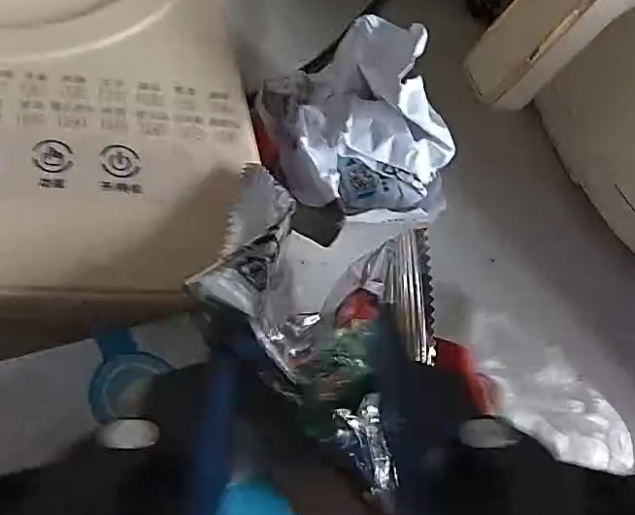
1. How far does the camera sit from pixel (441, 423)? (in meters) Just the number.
0.090
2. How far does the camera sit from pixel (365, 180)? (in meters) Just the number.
0.182
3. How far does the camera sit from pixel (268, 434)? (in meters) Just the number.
0.139
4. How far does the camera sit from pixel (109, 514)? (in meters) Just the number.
0.067
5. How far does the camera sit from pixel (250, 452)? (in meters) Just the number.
0.131
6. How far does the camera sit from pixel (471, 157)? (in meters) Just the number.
0.267
